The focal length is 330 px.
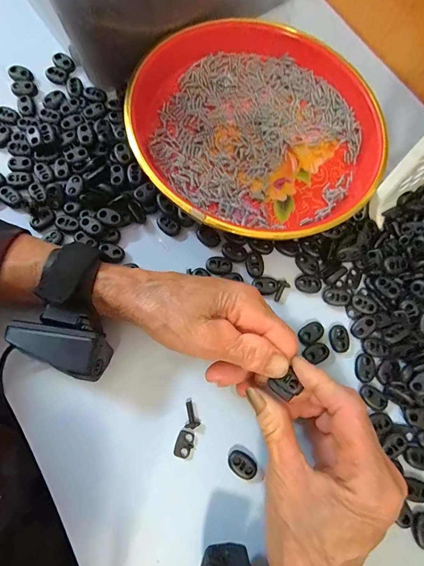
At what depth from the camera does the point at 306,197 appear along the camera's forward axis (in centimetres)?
28.9

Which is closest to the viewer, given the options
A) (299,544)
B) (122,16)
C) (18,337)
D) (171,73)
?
(299,544)

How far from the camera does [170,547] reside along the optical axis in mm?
223

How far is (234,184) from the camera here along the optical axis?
0.279 metres

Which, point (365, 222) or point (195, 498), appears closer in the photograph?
point (195, 498)

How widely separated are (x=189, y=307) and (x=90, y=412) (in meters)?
0.117

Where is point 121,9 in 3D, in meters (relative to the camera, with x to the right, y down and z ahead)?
(-0.071, -0.213, 0.258)

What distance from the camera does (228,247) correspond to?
0.283 metres

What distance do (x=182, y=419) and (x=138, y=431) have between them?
0.108ft

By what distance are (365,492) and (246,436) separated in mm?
96

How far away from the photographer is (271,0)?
1.135 feet

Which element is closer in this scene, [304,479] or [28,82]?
[304,479]

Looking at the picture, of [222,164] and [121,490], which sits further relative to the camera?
[222,164]

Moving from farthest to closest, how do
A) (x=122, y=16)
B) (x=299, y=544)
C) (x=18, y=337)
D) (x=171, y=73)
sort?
(x=171, y=73) → (x=122, y=16) → (x=18, y=337) → (x=299, y=544)

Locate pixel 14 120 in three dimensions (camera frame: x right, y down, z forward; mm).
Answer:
(-178, -146, 297)

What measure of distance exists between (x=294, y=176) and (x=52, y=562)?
13.96 inches

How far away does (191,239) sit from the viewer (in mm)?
286

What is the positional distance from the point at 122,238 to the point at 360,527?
25.1 centimetres

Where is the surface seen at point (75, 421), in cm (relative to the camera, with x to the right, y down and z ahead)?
(-9.9, 10.0, 24.0)

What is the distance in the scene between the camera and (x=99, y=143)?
29.1 centimetres

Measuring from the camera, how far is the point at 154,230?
0.287 meters

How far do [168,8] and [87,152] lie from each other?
139 millimetres

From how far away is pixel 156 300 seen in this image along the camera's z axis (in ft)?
0.678
